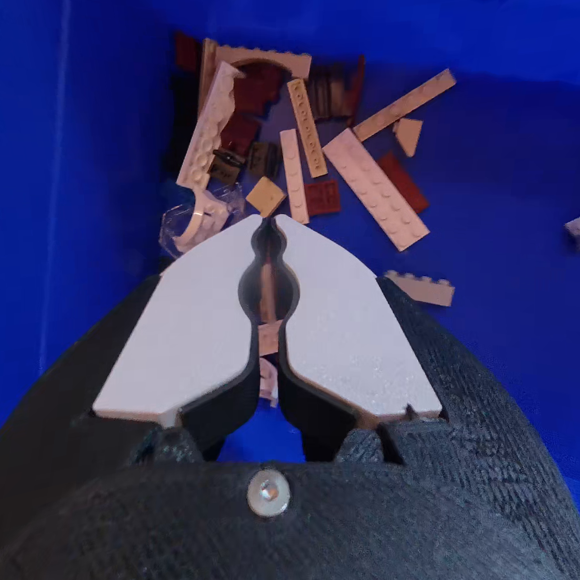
If I drew a straight line from pixel (83, 231) to pixel (183, 398), how long would it be? I need it in mm. About 111 mm.
If I drew a straight line from pixel (2, 360) to pixel (120, 9), how long would it be? I need it in mm. About 141 mm.
If I drew a straight line from pixel (554, 269) to pixel (145, 468), how long would it be? I need it in mm. About 191 mm.
